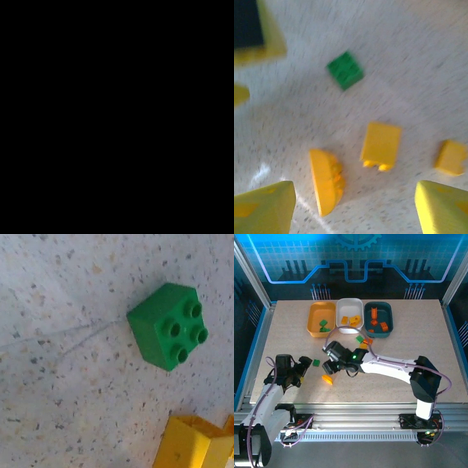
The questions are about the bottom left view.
Prompt: How far is the boxy yellow brick @ (194, 456) from where the picture was taken?
Response: Roughly 19.0 cm from the viewpoint.

Prompt: Estimate depth: the green brick @ (169, 325).
Response: Around 14.6 cm.

Prompt: Pick the farther one: pixel (210, 323) or pixel (1, 463).
Response: My answer is pixel (210, 323).

Prompt: How far does pixel (190, 465) lie from the point of view of this shot?
Response: 19.1 cm from the camera.

